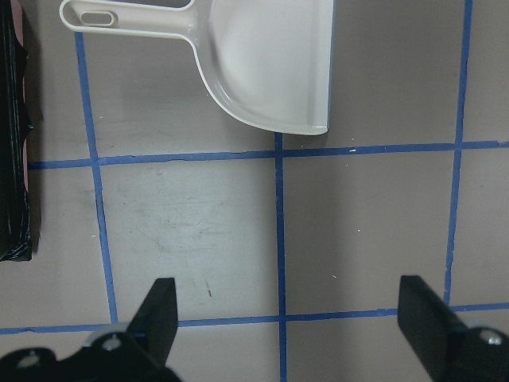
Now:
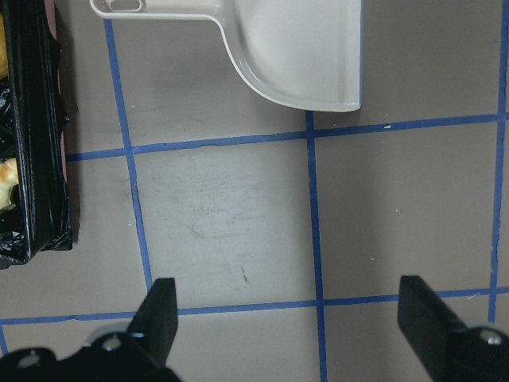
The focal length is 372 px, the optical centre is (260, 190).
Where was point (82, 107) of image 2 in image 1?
[47, 115]
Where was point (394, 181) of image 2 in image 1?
[357, 203]
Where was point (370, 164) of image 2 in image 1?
[335, 185]
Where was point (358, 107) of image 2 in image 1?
[325, 130]
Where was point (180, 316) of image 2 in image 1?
hidden
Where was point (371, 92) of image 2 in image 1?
[338, 116]
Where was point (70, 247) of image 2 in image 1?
[29, 258]
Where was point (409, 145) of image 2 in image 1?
[373, 168]
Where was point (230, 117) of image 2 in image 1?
[200, 133]
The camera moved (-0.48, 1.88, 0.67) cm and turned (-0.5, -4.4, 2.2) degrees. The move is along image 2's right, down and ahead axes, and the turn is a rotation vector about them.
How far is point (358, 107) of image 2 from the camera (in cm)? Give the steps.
In image 1: (325, 130)
Lens distortion: small
Without the rotation = (325, 130) rotated by (0.5, 4.4, -2.2) degrees = (353, 123)
Parallax in y = 123 - 107 = 16 px
Pixels from centre = 123 - 190 = -67 px
Depth = (focal length * move down - pixels from centre * move ahead) / parallax = (372 * 1.88 - (-67) * 0.67) / 16 = (699.36 - (-44.89)) / 16 = 744.25 / 16 = 46.5 cm
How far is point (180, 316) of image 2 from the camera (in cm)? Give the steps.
In image 1: hidden, so can't triangulate
Estimated depth ≈ 53.6 cm
